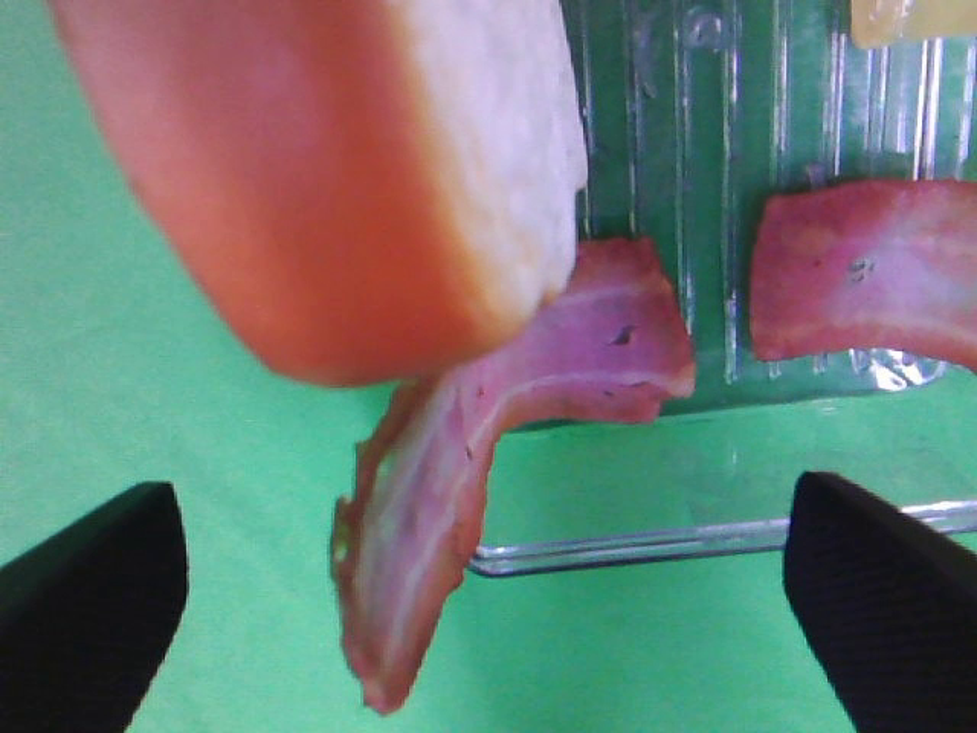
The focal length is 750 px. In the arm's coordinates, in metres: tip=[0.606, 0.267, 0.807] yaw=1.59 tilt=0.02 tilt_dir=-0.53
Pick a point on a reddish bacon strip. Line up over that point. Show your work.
Reddish bacon strip: pixel (605, 351)
Spot straight below the gripper: (484, 408)
Error right in the image: about 0.031 m
Error up in the image: about -0.001 m
Image right, in the arm's axes = (cos(yaw), sin(yaw)) = (cos(1.59), sin(1.59)) = (-0.019, 1.000)
Image up, in the arm's axes = (-sin(yaw), cos(yaw)) = (-1.000, -0.019)
Move = error right * image right + error up * image up = 0.031 * (-0.019, 1.000) + (-0.001) * (-1.000, -0.019) = (0.000, 0.031) m
New position = tip + move = (0.606, 0.267) + (0.000, 0.031) = (0.606, 0.298) m
Distance to move = sqrt(0.000^2 + 0.031^2) = 0.031 m
Lined up already (within 0.02 m)? 0.031 >= 0.02, so no
